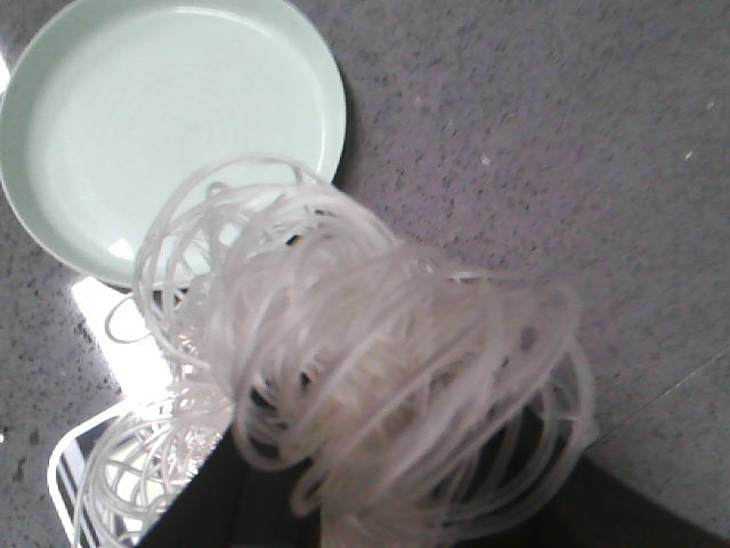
Input: Camera distance of the spot at column 438, row 242? Say it as you would aloud.
Output: thirty-one centimetres
Input: Find the depth of the spot at column 471, row 481. Say it as you would aloud.
Output: eight centimetres
Input: Does the spot at column 392, row 45 lie beyond 16 centimetres of the camera?
Output: yep
